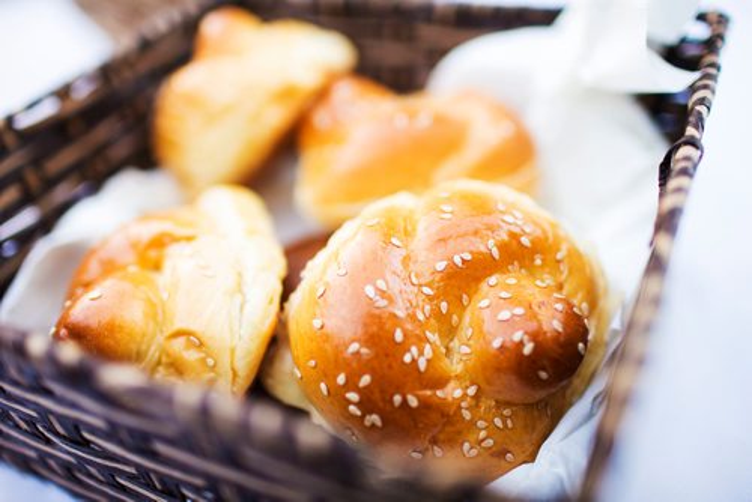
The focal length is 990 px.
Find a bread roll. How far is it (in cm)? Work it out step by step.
Location: (447, 328)
Endpoints: (278, 379), (603, 292)
Span in pixels = √((603 − 278)² + (379 − 292)²) = 336 px
Actual span ≈ 9.0 cm
Depth = focal length × actual span ÷ span in pixels = 990 × 9.0 ÷ 336 = 26.5 cm
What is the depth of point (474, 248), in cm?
27.2
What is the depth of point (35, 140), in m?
0.35
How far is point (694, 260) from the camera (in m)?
0.34
